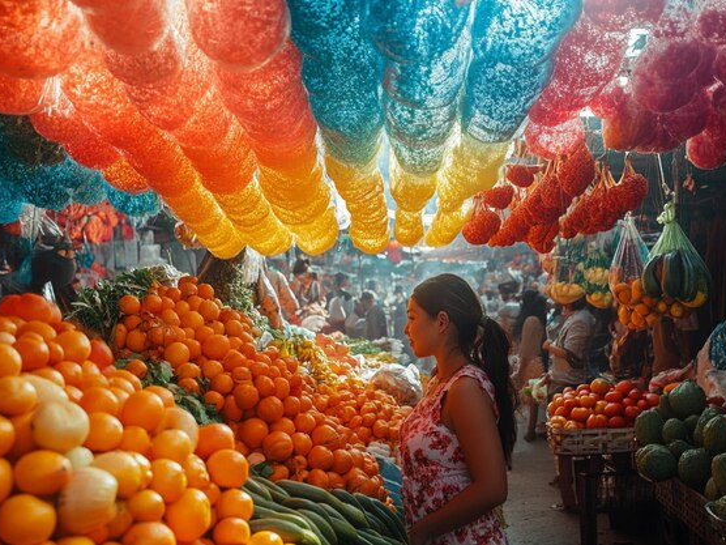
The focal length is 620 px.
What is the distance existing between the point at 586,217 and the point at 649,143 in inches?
80.6

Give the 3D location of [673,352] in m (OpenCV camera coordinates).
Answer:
(3.09, 0.79, 6.24)

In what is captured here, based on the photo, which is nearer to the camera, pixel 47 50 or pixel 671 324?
pixel 47 50

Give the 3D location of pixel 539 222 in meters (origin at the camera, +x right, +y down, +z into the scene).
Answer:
(1.39, -0.39, 4.90)

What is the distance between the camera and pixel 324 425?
2.99m

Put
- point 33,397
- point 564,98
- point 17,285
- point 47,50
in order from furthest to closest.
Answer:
point 17,285 → point 564,98 → point 47,50 → point 33,397

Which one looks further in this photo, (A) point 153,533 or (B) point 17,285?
(B) point 17,285

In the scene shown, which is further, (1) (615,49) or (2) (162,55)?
(1) (615,49)

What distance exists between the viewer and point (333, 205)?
14.7 ft

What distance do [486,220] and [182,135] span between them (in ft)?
11.4

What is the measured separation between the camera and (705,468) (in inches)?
130

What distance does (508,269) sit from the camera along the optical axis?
19.1 meters

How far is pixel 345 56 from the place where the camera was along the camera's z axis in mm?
1812

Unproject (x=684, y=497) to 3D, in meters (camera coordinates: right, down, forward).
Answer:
(1.71, 1.19, 3.33)

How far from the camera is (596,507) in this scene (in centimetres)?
441

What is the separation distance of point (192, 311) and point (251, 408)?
2.45 feet

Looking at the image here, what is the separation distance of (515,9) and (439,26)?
31 centimetres

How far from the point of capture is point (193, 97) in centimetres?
192

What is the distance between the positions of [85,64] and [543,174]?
139 inches

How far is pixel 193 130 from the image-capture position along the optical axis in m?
2.08

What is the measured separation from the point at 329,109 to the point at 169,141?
2.48 ft

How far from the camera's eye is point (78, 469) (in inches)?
46.0

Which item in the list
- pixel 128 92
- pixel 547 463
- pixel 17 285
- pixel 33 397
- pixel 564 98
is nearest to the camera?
pixel 33 397
